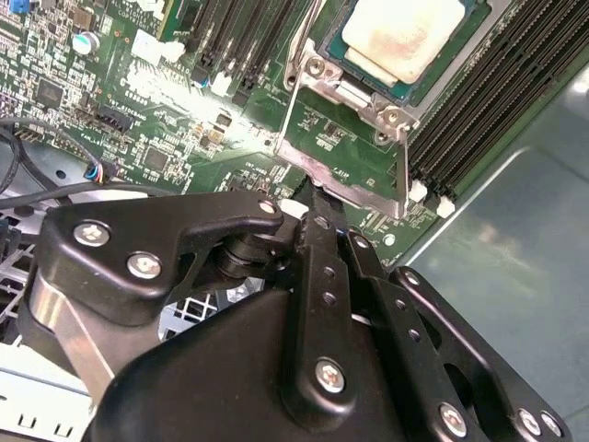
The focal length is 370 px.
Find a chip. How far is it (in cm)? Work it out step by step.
Pixel: (50, 94)
Endpoints: (36, 90), (60, 97)
Size in the image = √((60 - 36)² + (97 - 90)²) = 25 px
True size ≈ 1.2 cm
Depth = focal length · true size / size in the image = 370 · 1.2 / 25 = 17.8 cm
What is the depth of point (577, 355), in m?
0.128
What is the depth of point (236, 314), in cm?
7.4
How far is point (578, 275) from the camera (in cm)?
14.0
